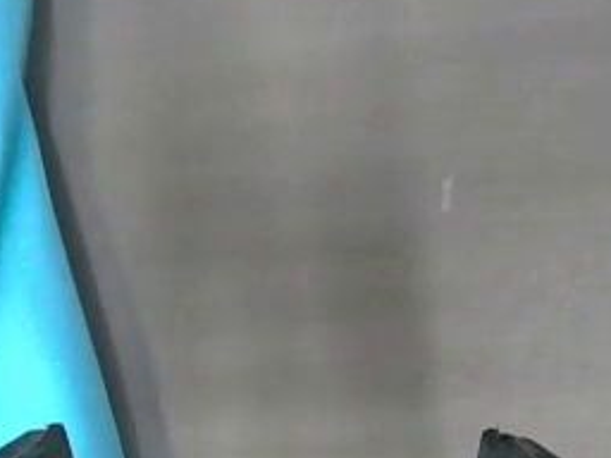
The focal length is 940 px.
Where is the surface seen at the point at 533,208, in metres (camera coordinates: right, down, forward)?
(0.051, -0.004, 0.212)

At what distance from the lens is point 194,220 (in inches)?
8.74

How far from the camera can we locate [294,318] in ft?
0.717

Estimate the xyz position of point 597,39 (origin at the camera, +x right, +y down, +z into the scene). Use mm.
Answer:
(64, -41, 212)

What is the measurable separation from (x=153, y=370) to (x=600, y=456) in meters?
0.106

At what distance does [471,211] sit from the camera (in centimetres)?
21.4

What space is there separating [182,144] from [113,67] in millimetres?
24

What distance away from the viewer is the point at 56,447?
137 mm

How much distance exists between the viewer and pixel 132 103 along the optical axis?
22.4 cm

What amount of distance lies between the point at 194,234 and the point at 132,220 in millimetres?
15

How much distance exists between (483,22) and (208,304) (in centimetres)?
8.9

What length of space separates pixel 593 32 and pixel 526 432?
0.296ft

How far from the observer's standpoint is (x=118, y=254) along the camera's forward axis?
0.224m

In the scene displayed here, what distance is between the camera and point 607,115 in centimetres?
21.1

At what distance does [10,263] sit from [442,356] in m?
0.101

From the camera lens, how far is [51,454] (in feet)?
0.439

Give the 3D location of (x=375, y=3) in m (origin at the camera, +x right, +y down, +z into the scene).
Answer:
(0.016, -0.050, 0.218)

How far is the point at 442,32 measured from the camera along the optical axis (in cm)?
21.6
